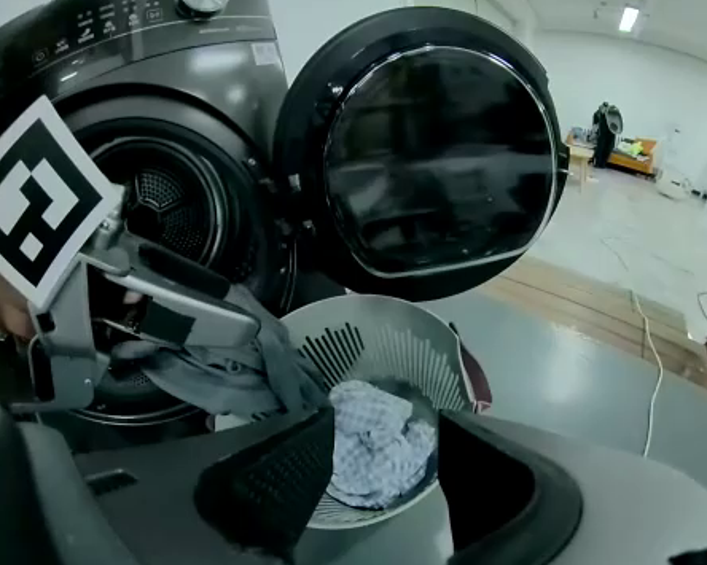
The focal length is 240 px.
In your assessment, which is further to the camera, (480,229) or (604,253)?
(604,253)

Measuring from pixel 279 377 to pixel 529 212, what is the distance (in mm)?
480

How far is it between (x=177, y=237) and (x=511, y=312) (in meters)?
1.059

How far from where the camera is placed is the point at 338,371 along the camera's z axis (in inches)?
20.41

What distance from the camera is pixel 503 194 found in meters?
0.310

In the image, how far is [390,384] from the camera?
53.2 centimetres

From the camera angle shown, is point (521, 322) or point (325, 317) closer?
point (325, 317)

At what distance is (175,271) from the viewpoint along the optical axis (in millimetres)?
189

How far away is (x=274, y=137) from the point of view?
0.292 metres

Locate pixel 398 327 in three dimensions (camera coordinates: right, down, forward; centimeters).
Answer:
(7.9, 7.9, 41.0)

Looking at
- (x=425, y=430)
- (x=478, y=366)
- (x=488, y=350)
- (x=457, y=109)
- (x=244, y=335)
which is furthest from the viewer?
(x=488, y=350)

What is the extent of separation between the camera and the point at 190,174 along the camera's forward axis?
2.069 ft

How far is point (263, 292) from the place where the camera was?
42.0 centimetres

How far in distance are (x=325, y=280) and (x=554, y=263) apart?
4.205 ft

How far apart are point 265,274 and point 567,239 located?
6.422ft

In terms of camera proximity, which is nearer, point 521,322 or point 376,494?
point 376,494

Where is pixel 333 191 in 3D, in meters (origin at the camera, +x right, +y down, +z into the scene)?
(-0.026, -0.113, 0.291)

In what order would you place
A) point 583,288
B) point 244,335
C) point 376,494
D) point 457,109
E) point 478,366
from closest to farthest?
point 244,335 → point 457,109 → point 478,366 → point 376,494 → point 583,288

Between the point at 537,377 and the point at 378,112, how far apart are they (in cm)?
63.5

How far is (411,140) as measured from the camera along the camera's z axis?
0.272 meters

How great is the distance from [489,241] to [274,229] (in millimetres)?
349

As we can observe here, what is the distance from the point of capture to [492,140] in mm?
268

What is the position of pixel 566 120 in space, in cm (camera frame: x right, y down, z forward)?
(399.2, -331.1, 309.6)
